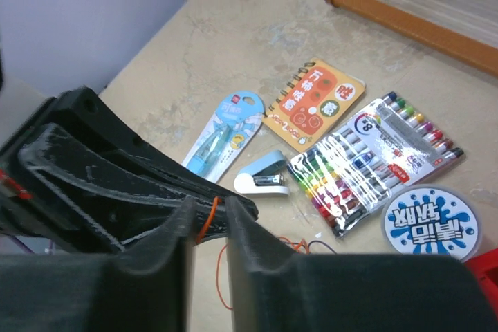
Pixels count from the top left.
what is distance of the marker pack @ (388, 150) to the camera
Don't use digits. -> twelve inches
Measure the sideways offset of the marker pack @ (388, 150) from the jaws. Don't use digits. -> right: seven inches
